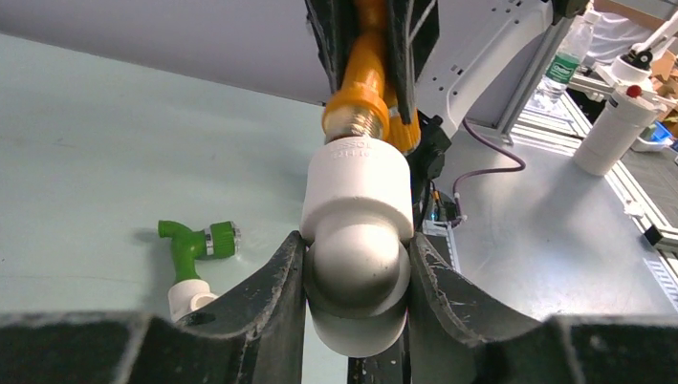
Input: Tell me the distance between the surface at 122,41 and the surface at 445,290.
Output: Around 87.5 cm.
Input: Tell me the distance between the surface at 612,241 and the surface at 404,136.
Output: Around 61.1 cm.
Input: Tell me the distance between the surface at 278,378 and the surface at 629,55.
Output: Around 149.5 cm.
